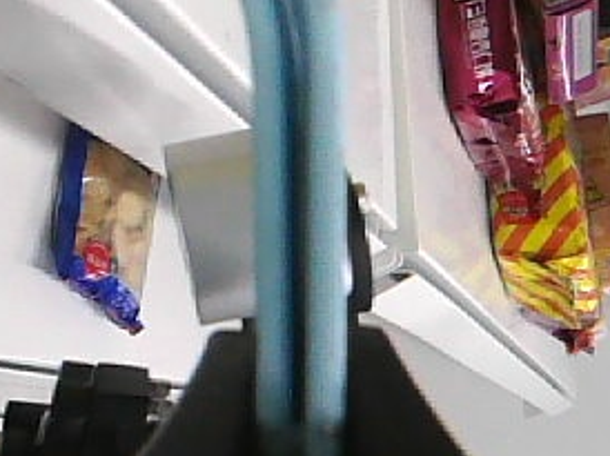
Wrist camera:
The estimated depth of the point at (232, 121) from the camera is 298 millimetres.
The distance between the lens and the point at (397, 98) is 504 millimetres.
The point at (221, 443) lies at roughly 93 millimetres from the camera.
The distance between the lens and the point at (564, 248) is 707 millimetres.
